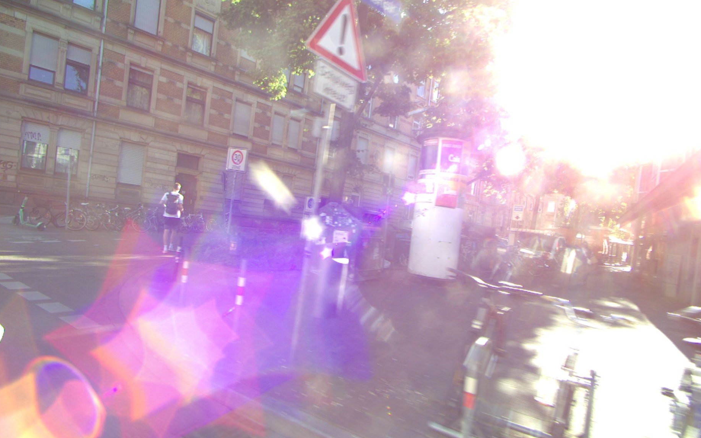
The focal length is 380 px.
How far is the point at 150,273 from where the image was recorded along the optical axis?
7759 millimetres

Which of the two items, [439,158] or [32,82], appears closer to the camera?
[439,158]

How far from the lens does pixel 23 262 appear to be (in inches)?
283

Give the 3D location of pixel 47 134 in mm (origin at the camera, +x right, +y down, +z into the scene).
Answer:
(-13538, -3615, 17124)

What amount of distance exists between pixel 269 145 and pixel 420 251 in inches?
650

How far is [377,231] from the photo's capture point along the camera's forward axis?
9.33 meters

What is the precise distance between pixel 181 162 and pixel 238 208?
406cm

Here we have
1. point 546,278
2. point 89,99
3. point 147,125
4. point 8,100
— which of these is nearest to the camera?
point 546,278

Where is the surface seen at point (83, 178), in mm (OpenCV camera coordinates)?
(-12475, -1818, 17851)

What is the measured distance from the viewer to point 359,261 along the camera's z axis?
28.7ft

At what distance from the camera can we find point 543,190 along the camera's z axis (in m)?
24.9

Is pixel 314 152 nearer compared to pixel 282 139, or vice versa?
pixel 282 139

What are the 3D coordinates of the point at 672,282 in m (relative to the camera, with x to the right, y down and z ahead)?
(11.06, 2.08, 12.68)

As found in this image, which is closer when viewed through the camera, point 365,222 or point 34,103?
point 365,222

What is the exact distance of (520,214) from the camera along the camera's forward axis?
17.8m

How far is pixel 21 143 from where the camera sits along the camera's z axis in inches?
647

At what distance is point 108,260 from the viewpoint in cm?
875

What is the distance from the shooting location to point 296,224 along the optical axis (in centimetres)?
2583

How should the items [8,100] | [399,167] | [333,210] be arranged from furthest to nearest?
[399,167] > [8,100] > [333,210]

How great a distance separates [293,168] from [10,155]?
14034mm

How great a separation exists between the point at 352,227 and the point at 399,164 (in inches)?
980

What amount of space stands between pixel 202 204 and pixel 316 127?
64.4ft

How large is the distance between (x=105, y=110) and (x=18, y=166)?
4229 mm
